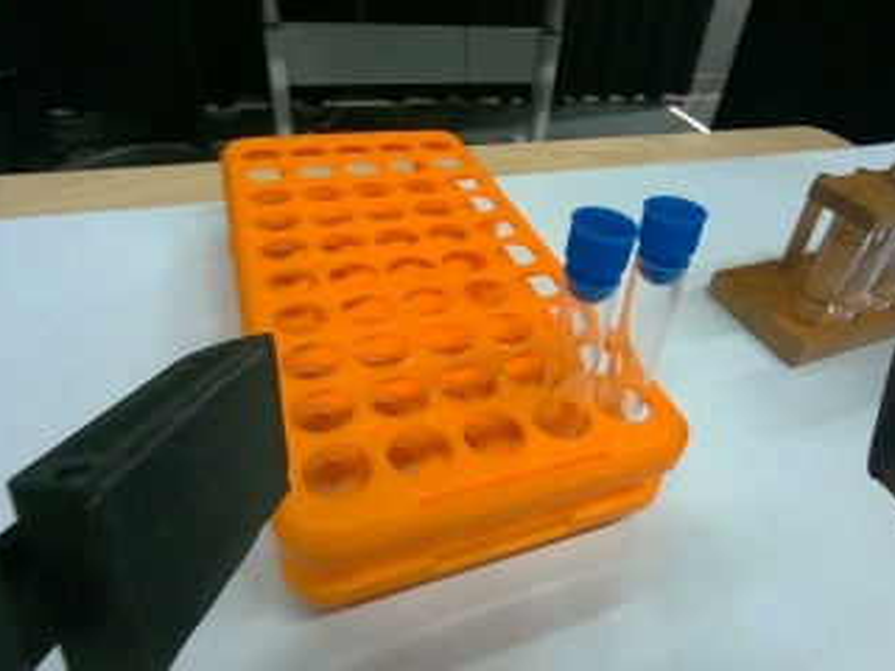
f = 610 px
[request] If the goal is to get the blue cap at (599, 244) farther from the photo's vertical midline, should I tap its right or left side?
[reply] left
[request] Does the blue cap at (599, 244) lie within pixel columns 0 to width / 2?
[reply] no
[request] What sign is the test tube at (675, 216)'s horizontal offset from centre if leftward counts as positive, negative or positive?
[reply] negative
